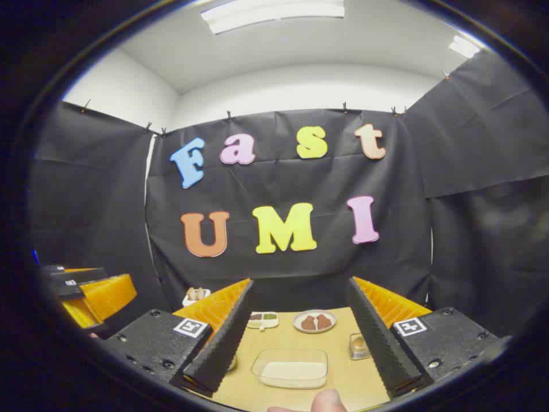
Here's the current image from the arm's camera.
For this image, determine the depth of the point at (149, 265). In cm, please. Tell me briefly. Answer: 92.1 cm.
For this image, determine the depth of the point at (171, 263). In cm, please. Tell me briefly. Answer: 98.7 cm.
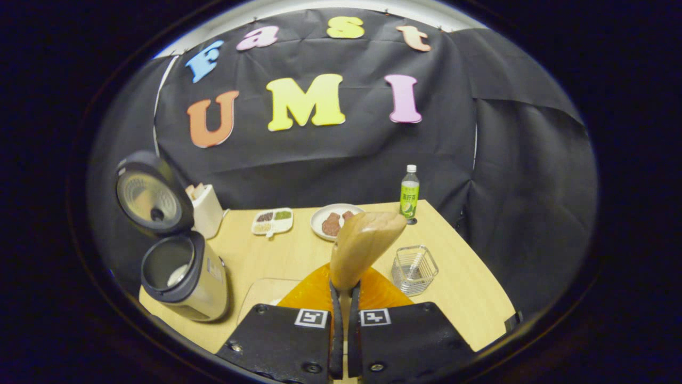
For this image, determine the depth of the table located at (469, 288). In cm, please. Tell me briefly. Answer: 27.0 cm.
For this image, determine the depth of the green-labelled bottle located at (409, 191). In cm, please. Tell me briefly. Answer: 53.1 cm.
